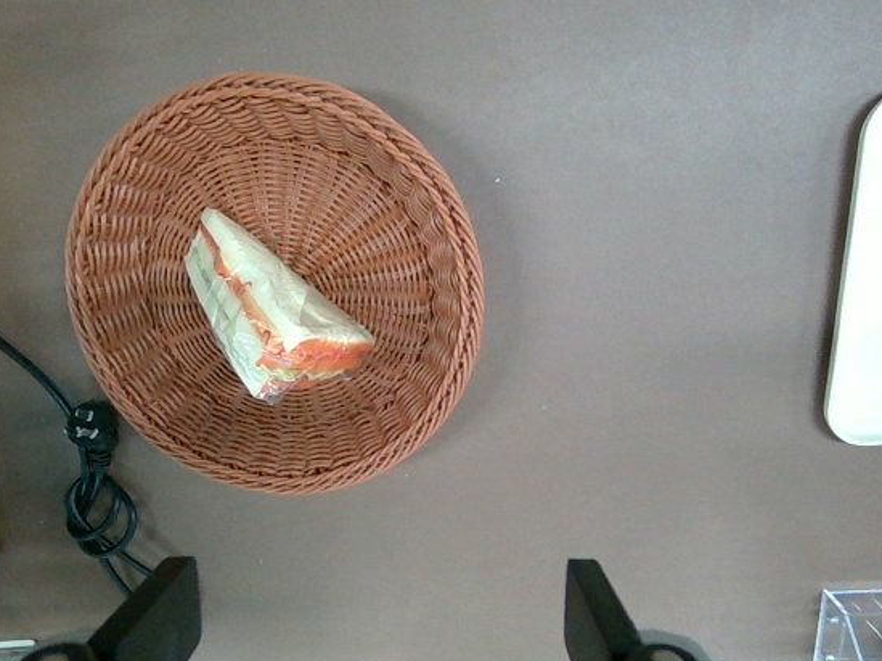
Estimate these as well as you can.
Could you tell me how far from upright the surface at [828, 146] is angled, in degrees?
90 degrees
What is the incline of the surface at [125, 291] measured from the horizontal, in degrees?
62 degrees
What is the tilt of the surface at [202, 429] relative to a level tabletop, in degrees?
59 degrees
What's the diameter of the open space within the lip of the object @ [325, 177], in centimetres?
27 centimetres
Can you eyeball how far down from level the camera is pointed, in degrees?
76 degrees
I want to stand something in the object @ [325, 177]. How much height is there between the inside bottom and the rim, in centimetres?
5 centimetres
